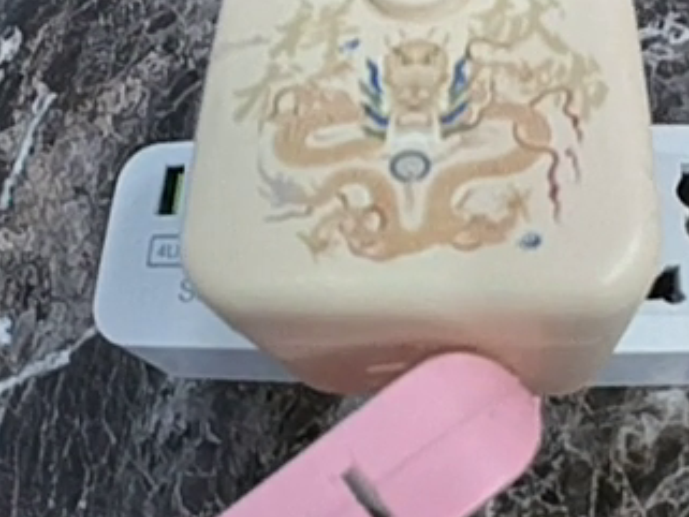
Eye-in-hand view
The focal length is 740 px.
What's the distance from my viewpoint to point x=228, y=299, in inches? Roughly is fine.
about 3in
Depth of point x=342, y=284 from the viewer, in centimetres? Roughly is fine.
about 8cm
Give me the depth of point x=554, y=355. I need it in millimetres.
about 85mm
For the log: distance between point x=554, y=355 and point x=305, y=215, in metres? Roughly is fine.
about 0.03m
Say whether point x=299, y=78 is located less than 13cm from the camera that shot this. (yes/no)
yes
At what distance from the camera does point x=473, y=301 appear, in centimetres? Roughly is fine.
about 7cm
